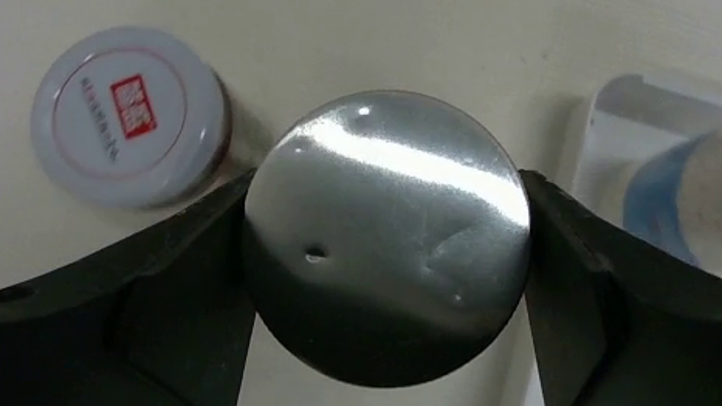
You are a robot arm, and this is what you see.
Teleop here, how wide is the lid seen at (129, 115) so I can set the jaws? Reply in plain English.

In reality, the lid seen at (129, 115) is 0.063 m wide.

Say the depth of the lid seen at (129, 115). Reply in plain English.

In camera coordinates, the lid seen at (129, 115) has a depth of 0.198 m.

